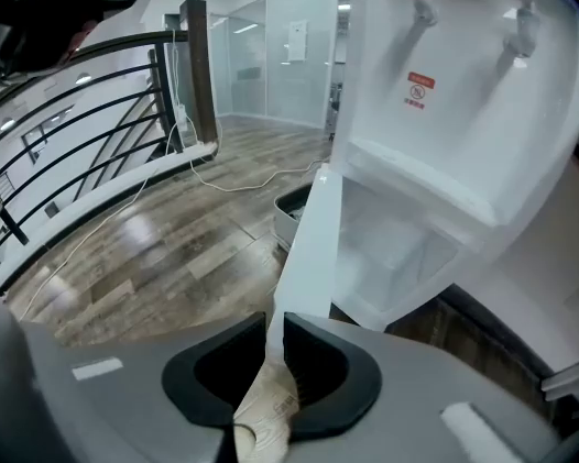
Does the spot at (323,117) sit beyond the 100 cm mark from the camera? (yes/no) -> Yes.
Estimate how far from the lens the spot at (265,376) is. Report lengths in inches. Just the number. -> 13.4
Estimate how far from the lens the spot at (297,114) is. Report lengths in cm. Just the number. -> 239.3
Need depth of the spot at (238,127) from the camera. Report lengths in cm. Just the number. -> 213.3
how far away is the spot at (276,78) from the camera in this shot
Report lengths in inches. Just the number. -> 84.9
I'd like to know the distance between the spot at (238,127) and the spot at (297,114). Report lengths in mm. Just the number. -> 1005
